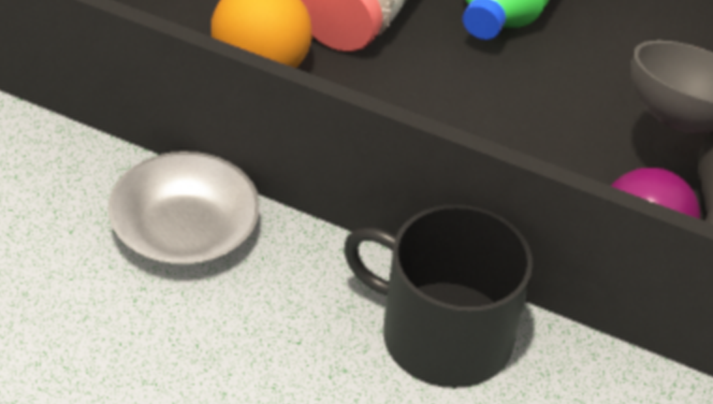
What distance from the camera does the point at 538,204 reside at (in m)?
0.960

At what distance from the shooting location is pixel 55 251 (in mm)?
1029

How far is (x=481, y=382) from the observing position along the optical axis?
0.978 m

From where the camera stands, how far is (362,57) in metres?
1.179

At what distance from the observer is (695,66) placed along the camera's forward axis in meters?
1.090

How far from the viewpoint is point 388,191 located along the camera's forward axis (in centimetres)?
101.4
